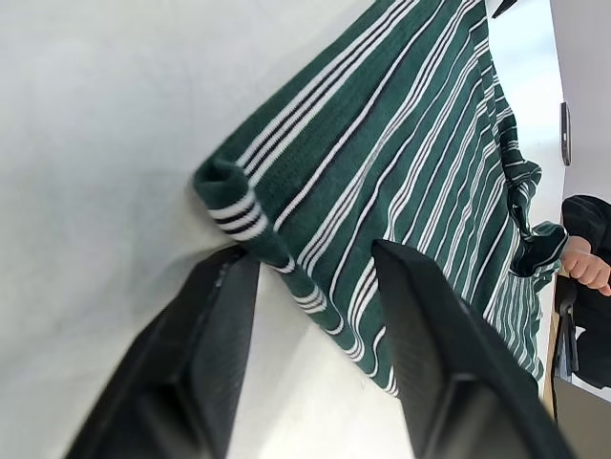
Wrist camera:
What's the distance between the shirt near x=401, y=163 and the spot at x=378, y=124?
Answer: 2.7 centimetres
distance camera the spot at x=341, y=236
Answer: 11.3 centimetres
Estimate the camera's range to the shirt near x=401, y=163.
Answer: 14.6 centimetres
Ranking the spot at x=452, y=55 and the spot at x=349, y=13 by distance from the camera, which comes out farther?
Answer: the spot at x=452, y=55
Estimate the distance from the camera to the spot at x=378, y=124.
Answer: 12.8 centimetres
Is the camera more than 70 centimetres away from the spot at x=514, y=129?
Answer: no
